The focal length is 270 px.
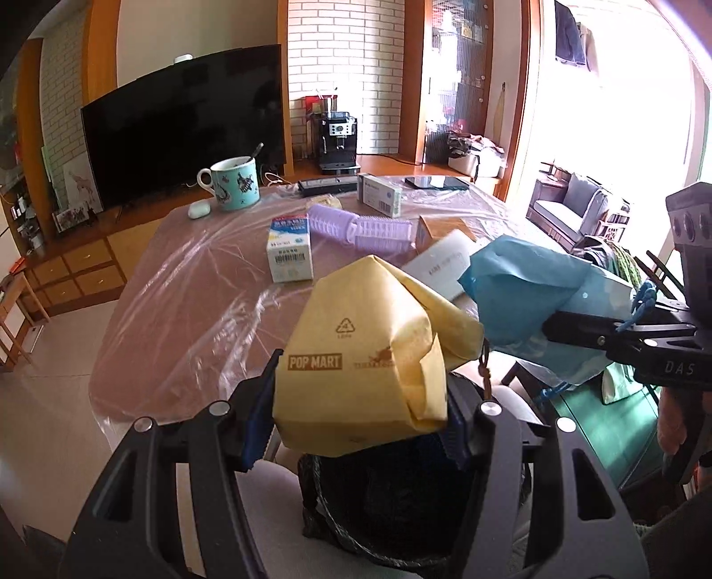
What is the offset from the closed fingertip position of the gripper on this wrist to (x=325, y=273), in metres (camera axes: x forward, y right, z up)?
(0.179, -0.032, 0.054)

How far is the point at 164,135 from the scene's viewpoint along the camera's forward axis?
3.412 ft

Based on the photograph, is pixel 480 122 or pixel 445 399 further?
pixel 480 122

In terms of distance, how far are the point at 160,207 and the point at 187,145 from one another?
380mm

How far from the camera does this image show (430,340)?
0.288ft

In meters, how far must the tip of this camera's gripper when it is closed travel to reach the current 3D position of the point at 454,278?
0.158

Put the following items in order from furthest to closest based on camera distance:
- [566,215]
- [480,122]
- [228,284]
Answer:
1. [566,215]
2. [480,122]
3. [228,284]

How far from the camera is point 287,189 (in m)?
0.505

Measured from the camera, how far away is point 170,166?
117.6 centimetres

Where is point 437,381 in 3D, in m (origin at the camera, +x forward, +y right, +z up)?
(0.079, 0.026, -0.028)

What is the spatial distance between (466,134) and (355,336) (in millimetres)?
1877

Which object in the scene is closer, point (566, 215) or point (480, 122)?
point (480, 122)

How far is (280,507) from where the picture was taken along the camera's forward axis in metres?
0.245

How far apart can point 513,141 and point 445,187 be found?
142.4 cm

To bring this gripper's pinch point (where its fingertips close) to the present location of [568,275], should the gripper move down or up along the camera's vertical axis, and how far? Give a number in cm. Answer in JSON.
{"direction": "up", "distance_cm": 4.4}

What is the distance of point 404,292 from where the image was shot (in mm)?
93

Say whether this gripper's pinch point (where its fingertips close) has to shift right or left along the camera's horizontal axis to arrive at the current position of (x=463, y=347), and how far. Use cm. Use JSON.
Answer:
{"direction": "right", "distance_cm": 5.5}

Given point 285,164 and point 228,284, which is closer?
point 228,284

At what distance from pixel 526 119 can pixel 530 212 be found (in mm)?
991

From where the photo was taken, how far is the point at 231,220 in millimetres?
412

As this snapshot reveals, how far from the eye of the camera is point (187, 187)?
1387mm

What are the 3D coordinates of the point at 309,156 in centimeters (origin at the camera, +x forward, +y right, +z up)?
(171.4, -29.8, 92.6)

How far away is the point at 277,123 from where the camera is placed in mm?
1228

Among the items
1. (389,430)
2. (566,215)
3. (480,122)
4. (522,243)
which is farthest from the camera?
(566,215)

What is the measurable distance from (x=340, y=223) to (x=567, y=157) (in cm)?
328.8

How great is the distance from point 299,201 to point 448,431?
0.446 m

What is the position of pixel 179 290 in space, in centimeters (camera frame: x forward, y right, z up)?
(28.3, -21.1, 0.1)
